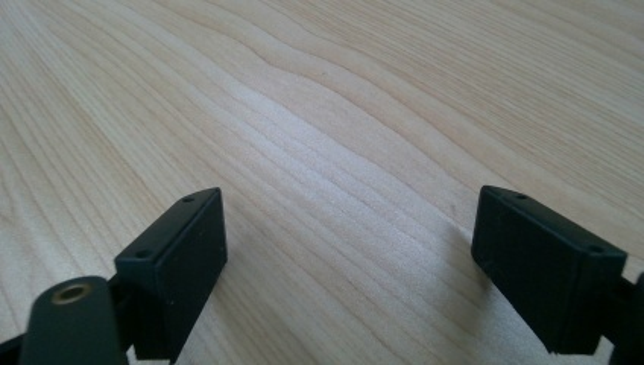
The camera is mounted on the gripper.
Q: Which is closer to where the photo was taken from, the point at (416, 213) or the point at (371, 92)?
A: the point at (416, 213)
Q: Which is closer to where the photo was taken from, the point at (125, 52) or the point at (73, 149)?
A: the point at (73, 149)
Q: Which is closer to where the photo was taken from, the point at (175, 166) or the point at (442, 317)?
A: the point at (442, 317)
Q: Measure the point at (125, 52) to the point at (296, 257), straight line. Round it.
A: around 12 cm
